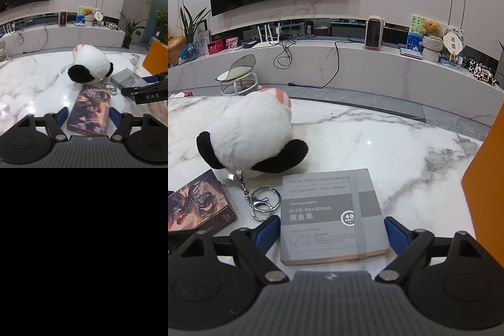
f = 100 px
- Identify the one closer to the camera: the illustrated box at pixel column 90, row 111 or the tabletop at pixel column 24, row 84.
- The illustrated box.
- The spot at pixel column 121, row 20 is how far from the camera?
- Approx. 139.7 cm.
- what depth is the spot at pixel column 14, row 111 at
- Approx. 14.7 cm.
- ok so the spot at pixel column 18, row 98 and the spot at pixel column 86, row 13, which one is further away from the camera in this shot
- The spot at pixel column 86, row 13.
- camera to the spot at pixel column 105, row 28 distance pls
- Approx. 124.6 cm.
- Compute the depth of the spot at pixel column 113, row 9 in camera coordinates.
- Approx. 120.9 cm.
